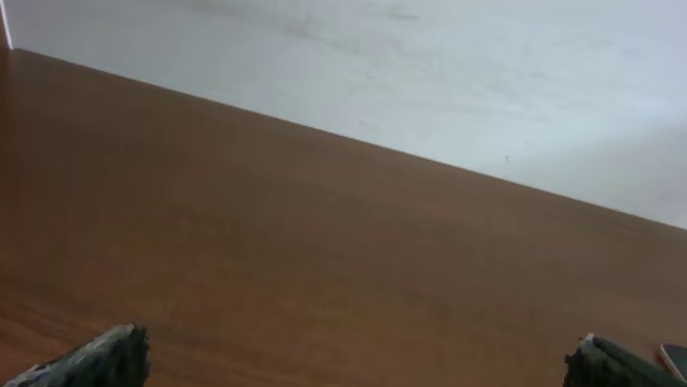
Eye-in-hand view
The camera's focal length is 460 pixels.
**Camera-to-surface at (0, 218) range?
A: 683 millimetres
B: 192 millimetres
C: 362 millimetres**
C

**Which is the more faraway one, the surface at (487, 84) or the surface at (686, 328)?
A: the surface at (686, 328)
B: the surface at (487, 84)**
B

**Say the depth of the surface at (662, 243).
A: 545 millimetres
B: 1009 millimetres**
A

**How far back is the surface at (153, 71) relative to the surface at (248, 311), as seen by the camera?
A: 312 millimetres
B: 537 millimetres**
A

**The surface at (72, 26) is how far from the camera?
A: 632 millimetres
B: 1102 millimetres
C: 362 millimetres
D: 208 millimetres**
A

